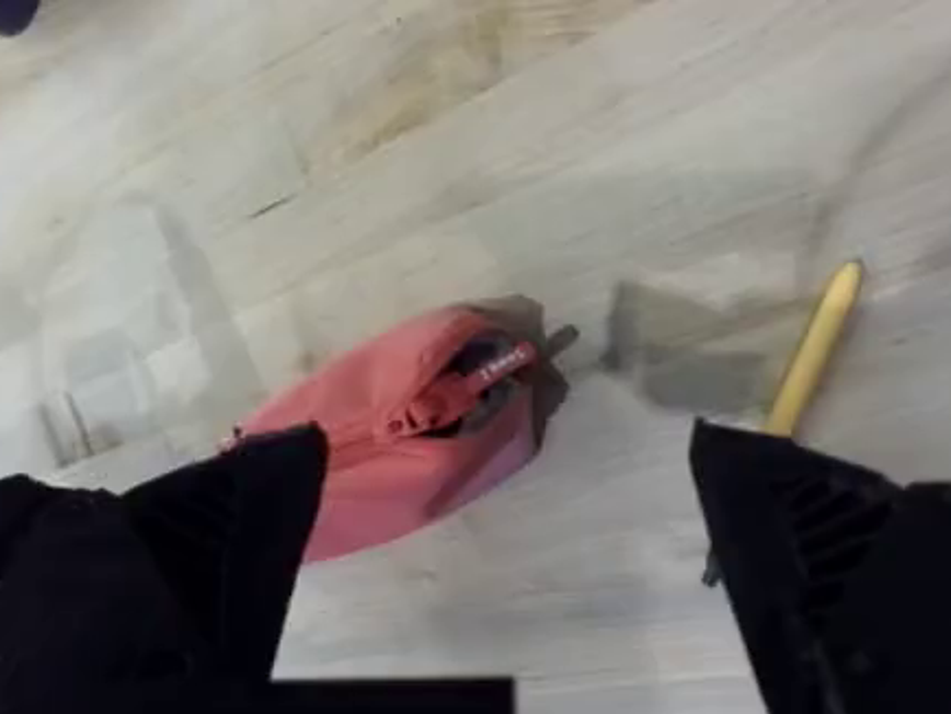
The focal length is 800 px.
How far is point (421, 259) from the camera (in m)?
0.390
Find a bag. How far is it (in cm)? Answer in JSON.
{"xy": [417, 404], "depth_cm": 30.8}
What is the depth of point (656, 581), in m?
0.365
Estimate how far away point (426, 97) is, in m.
0.373
